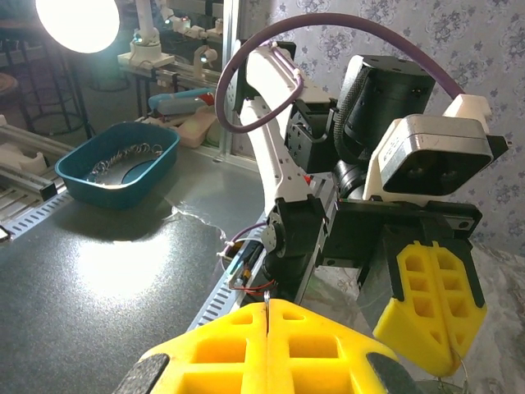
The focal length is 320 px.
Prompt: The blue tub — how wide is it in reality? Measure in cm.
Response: ~25.0 centimetres

